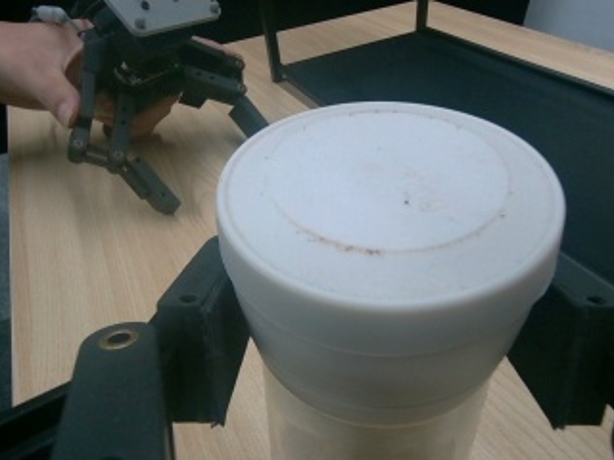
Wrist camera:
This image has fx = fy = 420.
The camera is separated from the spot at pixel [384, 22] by 0.501 m.
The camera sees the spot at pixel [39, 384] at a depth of 0.189 m.
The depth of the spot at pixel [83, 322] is 0.212 m.
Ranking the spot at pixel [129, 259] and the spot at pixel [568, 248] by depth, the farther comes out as the spot at pixel [129, 259].
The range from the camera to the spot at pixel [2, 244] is 1.068 m.
